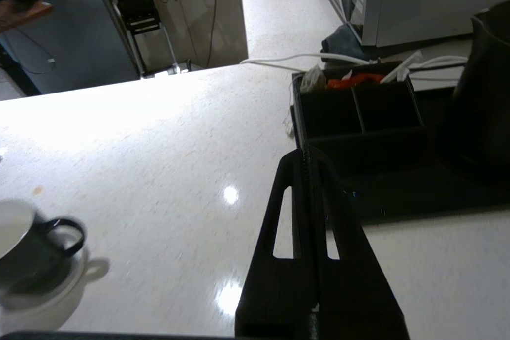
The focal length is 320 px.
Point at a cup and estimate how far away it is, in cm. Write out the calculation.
Pixel: (13, 254)
Opposite edges: (23, 201), (23, 290)
Apparent size = 290 - 201 = 89 px
Physical size ≈ 9.5 cm
Distance from the camera = focal length · physical size / apparent size = 320 · 9.5 / 89 = 34.2 cm
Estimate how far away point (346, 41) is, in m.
0.618
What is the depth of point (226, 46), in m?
1.723
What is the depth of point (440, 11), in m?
0.560
